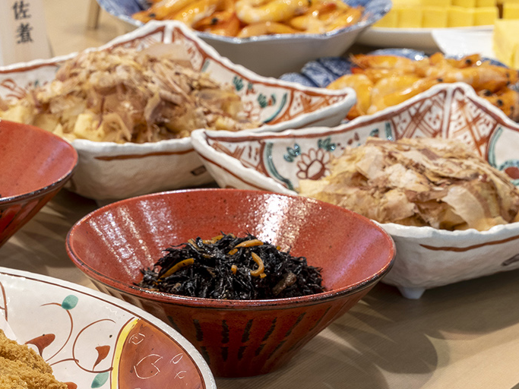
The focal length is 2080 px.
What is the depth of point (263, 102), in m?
1.41
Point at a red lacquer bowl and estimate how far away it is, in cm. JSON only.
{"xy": [235, 321], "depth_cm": 109.9}
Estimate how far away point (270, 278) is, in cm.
112.0
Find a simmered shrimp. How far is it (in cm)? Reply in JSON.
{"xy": [242, 3], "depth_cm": 158.6}
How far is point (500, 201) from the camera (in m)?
1.23
